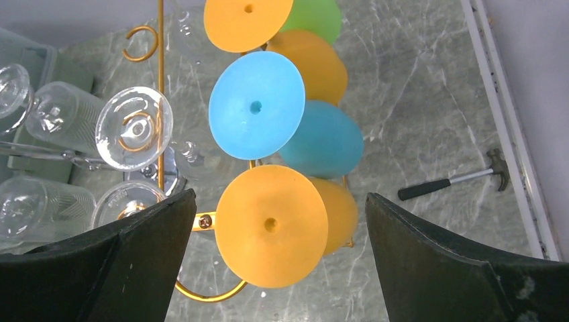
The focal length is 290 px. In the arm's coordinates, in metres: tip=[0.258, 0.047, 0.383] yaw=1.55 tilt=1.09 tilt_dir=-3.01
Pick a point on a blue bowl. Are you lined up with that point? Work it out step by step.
Blue bowl: pixel (257, 97)
Spot straight below the gripper: (296, 199)
Error right in the picture ≈ -0.027 m
Error up in the picture ≈ 0.070 m
Picture right, in the arm's axes = (cos(yaw), sin(yaw)) = (cos(1.55), sin(1.55)) = (0.021, 1.000)
Picture up, in the arm's axes = (-sin(yaw), cos(yaw)) = (-1.000, 0.021)
Move = error right × picture right + error up × picture up = -0.027 × (0.021, 1.000) + 0.070 × (-1.000, 0.021) = (-0.071, -0.026) m
Goal = tip + move = (0.258, 0.047) + (-0.071, -0.026) = (0.187, 0.021) m
Length of the move = √((-0.071)² + (-0.026)²) = 0.076 m
Lined up (within 0.02 m)? 0.076 ≥ 0.02, so no
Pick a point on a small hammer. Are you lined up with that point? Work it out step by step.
Small hammer: pixel (425, 188)
Spot straight below the gripper: (296, 199)
Error right in the picture ≈ 0.126 m
Error up in the picture ≈ 0.037 m
Picture right, in the arm's axes = (cos(yaw), sin(yaw)) = (cos(1.55), sin(1.55)) = (0.021, 1.000)
Picture up, in the arm's axes = (-sin(yaw), cos(yaw)) = (-1.000, 0.021)
Move = error right × picture right + error up × picture up = 0.126 × (0.021, 1.000) + 0.037 × (-1.000, 0.021) = (-0.034, 0.127) m
Goal = tip + move = (0.258, 0.047) + (-0.034, 0.127) = (0.224, 0.174) m
Length of the move = √((-0.034)² + 0.127²) = 0.131 m
Lined up (within 0.02 m)? 0.131 ≥ 0.02, so no
